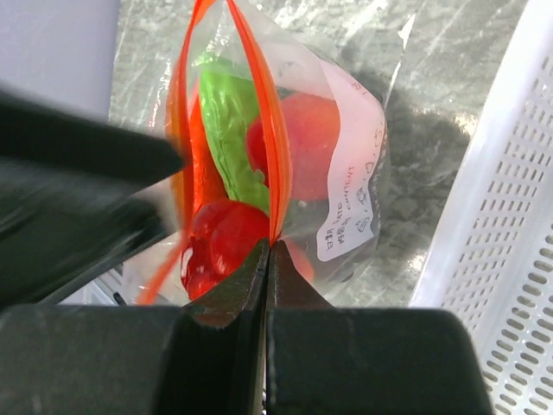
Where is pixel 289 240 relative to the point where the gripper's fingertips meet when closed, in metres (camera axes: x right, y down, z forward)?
(0.008, -0.001, 0.019)

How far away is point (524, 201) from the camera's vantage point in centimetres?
21.5

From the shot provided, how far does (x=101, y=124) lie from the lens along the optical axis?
13.1cm

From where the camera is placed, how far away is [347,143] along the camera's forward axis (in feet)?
0.643

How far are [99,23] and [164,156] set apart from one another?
0.587 m

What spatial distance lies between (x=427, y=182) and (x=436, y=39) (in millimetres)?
115

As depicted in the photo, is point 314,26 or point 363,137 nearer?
point 363,137

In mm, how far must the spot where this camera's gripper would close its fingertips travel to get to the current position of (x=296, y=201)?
30

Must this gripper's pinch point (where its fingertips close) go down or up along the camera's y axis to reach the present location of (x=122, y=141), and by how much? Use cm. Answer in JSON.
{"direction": "up", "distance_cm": 4.4}

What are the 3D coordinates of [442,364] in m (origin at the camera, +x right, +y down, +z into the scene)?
(0.014, 0.014, 0.030)

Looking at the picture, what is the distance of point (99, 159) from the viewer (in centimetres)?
12.9

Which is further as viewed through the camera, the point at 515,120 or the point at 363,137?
the point at 363,137

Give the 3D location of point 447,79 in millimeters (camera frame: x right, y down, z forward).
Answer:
(130, -100, 266)

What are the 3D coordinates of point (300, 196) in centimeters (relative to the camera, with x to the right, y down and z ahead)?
(0.8, -0.5, 16.9)

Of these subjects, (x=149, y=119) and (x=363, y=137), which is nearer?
(x=363, y=137)

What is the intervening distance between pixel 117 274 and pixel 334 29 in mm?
552

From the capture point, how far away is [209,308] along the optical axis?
0.076m

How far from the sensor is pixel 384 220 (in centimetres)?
30.7

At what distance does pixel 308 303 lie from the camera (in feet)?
0.264

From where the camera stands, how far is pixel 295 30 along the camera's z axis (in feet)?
1.149

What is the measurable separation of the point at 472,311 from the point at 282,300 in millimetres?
206

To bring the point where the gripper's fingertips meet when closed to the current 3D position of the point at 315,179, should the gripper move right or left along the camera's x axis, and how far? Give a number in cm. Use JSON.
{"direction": "right", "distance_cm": 2.2}

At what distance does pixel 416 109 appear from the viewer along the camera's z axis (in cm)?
28.2

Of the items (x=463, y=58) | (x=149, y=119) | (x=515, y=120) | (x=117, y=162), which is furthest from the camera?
(x=149, y=119)

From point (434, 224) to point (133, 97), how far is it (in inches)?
19.68

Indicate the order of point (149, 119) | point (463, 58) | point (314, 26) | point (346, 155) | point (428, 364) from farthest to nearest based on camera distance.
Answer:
point (149, 119), point (314, 26), point (463, 58), point (346, 155), point (428, 364)

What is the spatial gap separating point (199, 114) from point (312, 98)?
73 millimetres
